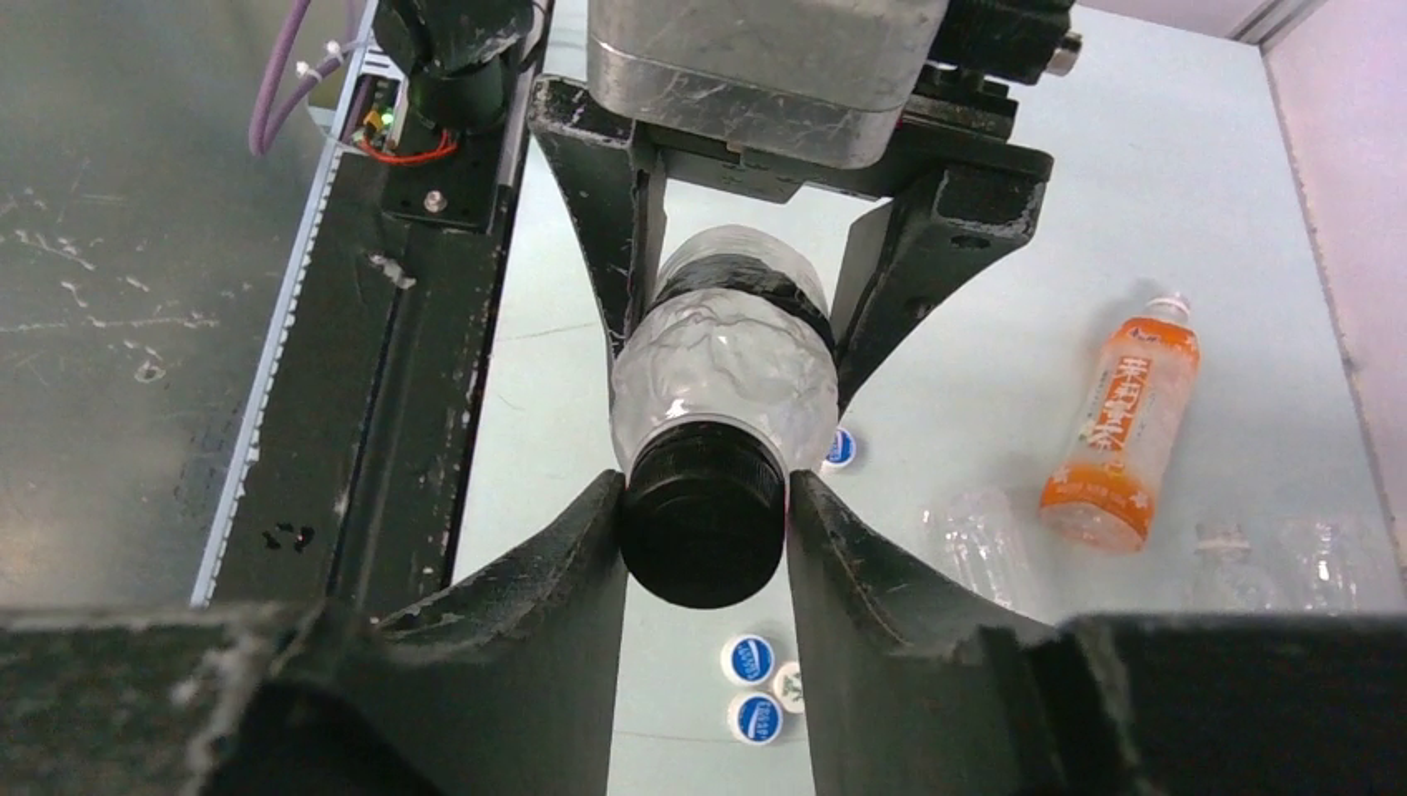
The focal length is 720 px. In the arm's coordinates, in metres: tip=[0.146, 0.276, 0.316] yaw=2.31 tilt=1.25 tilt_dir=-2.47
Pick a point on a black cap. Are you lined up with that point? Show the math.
Black cap: pixel (705, 493)
Going straight down, the gripper lands at: (705, 484)
Error right in the picture ≈ -0.005 m
Error up in the picture ≈ -0.008 m
Picture right, in the arm's axes = (cos(yaw), sin(yaw)) = (cos(2.31), sin(2.31)) = (-0.674, 0.739)
Picture up, in the arm's axes = (-sin(yaw), cos(yaw)) = (-0.739, -0.674)
Move = error right * picture right + error up * picture up = -0.005 * (-0.674, 0.739) + (-0.008) * (-0.739, -0.674) = (0.009, 0.002) m
New position = tip + move = (0.146, 0.276) + (0.009, 0.002) = (0.155, 0.278) m
Length of the move = sqrt(0.009^2 + 0.002^2) = 0.009 m
Lined up (within 0.02 m)? 0.009 < 0.02, so yes
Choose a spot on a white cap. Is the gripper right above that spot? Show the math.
White cap: pixel (754, 712)
Going straight down, the gripper lands at: (705, 484)
Error right in the picture ≈ 0.084 m
Error up in the picture ≈ -0.061 m
Picture right, in the arm's axes = (cos(yaw), sin(yaw)) = (cos(2.31), sin(2.31)) = (-0.674, 0.739)
Picture up, in the arm's axes = (-sin(yaw), cos(yaw)) = (-0.739, -0.674)
Move = error right * picture right + error up * picture up = 0.084 * (-0.674, 0.739) + (-0.061) * (-0.739, -0.674) = (-0.012, 0.103) m
New position = tip + move = (0.146, 0.276) + (-0.012, 0.103) = (0.134, 0.379) m
Length of the move = sqrt((-0.012)^2 + 0.103^2) = 0.104 m
Lined up (within 0.02 m)? 0.104 >= 0.02, so no
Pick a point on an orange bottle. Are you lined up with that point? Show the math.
Orange bottle: pixel (1100, 488)
Going straight down, the gripper lands at: (705, 484)
Error right in the picture ≈ 0.305 m
Error up in the picture ≈ 0.070 m
Picture right, in the arm's axes = (cos(yaw), sin(yaw)) = (cos(2.31), sin(2.31)) = (-0.674, 0.739)
Picture up, in the arm's axes = (-sin(yaw), cos(yaw)) = (-0.739, -0.674)
Move = error right * picture right + error up * picture up = 0.305 * (-0.674, 0.739) + 0.070 * (-0.739, -0.674) = (-0.257, 0.178) m
New position = tip + move = (0.146, 0.276) + (-0.257, 0.178) = (-0.111, 0.454) m
Length of the move = sqrt((-0.257)^2 + 0.178^2) = 0.313 m
Lined up (within 0.02 m)? 0.313 >= 0.02, so no
